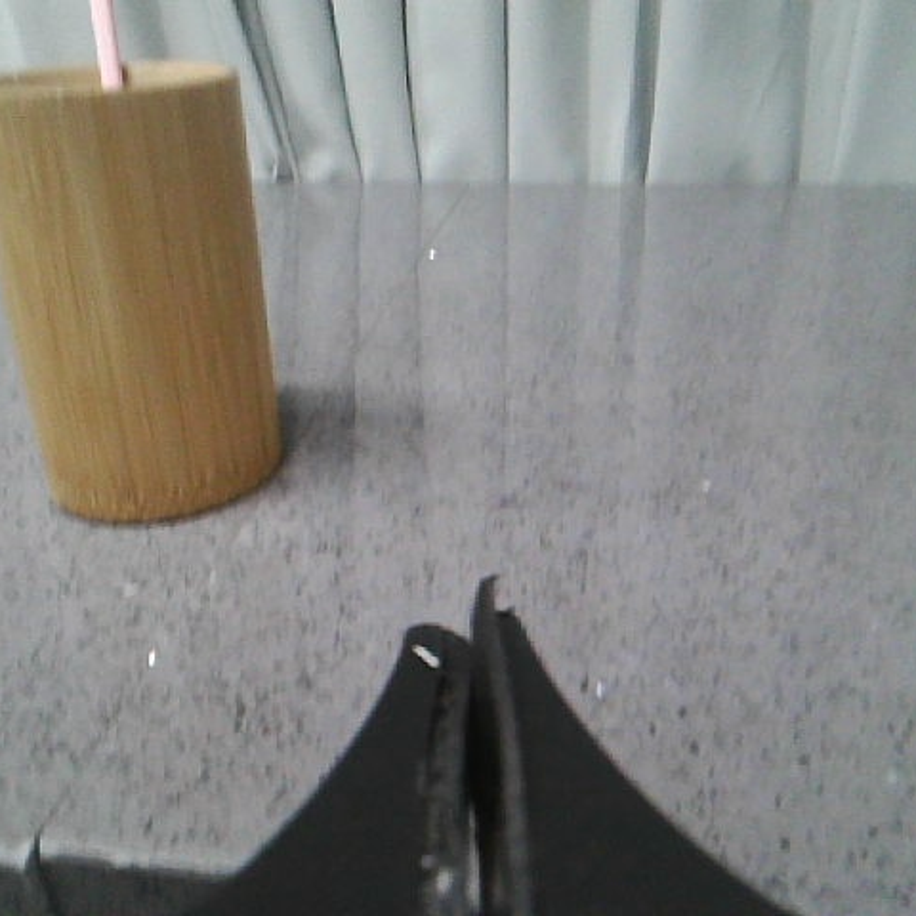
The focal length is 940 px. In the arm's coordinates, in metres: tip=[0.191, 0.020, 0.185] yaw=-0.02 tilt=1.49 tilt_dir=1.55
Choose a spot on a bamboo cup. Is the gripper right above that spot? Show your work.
Bamboo cup: at (113, 191)
Spot straight below the gripper: below the picture
Gap right in the picture ≈ -0.093 m
Gap up in the picture ≈ 0.172 m
Picture right, in the arm's axes = (cos(yaw), sin(yaw)) = (cos(-0.02), sin(-0.02)) = (1.000, -0.020)
Picture up, in the arm's axes = (-sin(yaw), cos(yaw)) = (0.020, 1.000)
Move = gap right × picture right + gap up × picture up = -0.093 × (1.000, -0.020) + 0.172 × (0.020, 1.000) = (-0.090, 0.174) m
Target = tip + move = (0.191, 0.020) + (-0.090, 0.174) = (0.101, 0.194) m
Distance to move = √((-0.090)² + 0.174²) = 0.196 m
Lined up (within 0.02 m)? 0.196 ≥ 0.02, so no
